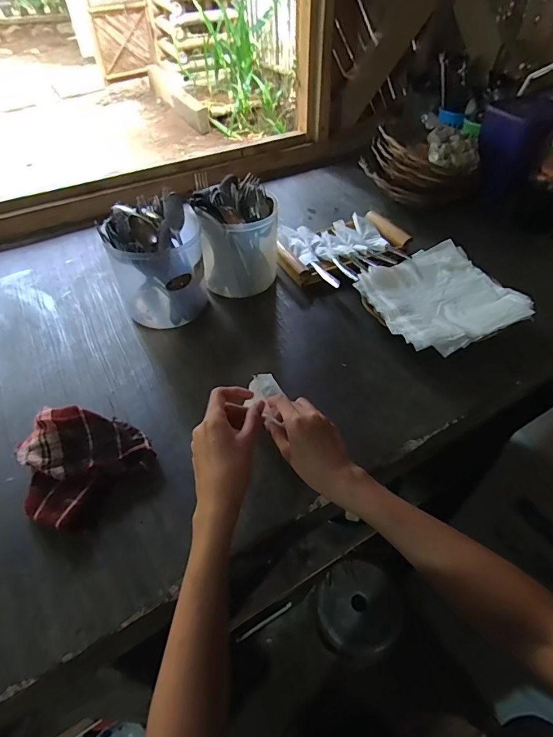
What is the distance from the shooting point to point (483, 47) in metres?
1.045

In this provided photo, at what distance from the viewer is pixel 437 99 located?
3.350 feet

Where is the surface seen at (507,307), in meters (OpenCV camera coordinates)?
(0.351, -0.093, 0.615)

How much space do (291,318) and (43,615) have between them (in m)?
0.499

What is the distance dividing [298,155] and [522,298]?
2.344 feet

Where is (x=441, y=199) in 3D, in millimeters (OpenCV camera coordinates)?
(378, -386, 925)

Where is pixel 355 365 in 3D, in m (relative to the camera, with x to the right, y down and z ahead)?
(0.116, -0.004, 0.592)

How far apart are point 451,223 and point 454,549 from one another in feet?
2.671

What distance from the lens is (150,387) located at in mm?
569

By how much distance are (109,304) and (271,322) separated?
0.283 meters

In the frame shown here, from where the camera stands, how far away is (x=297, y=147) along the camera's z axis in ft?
3.501

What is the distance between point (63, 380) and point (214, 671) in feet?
1.412

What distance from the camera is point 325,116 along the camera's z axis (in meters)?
1.038

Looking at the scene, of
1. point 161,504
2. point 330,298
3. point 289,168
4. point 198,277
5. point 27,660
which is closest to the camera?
point 27,660

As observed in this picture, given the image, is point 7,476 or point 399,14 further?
point 399,14

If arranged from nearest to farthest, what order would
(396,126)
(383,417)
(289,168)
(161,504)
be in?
(161,504)
(383,417)
(289,168)
(396,126)

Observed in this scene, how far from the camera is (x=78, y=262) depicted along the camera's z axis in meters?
0.779

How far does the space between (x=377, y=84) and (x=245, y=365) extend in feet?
3.350

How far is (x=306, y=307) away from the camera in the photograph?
2.266 feet

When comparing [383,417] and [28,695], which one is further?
[383,417]

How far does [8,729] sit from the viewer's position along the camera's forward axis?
26.34 inches

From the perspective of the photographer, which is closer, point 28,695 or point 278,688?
point 28,695

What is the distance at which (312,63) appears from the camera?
0.957 m
